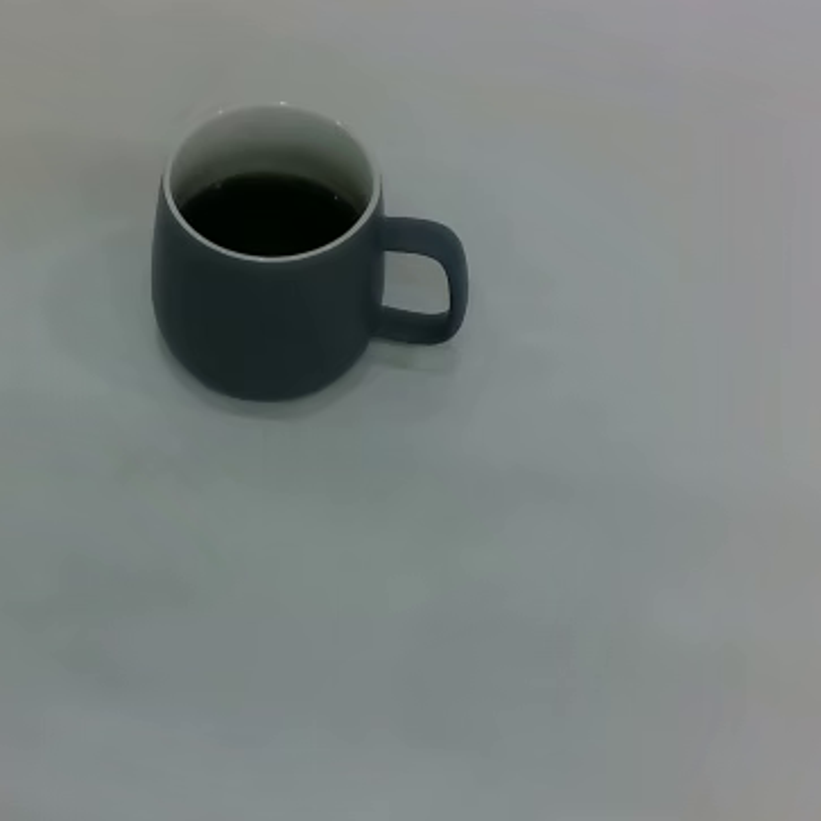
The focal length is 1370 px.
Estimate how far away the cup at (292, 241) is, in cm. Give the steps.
Physical span ~ 11.2 cm
Edges: (240, 108), (344, 374)
Apparent span = sqrt((344 - 240)**2 + (374 - 108)**2) = 286 px
Distance from the camera = focal length * physical span / apparent span = 1370 * 11.2 / 286 = 53.7 cm
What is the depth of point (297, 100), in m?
0.661
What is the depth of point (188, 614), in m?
0.523
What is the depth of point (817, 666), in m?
0.523
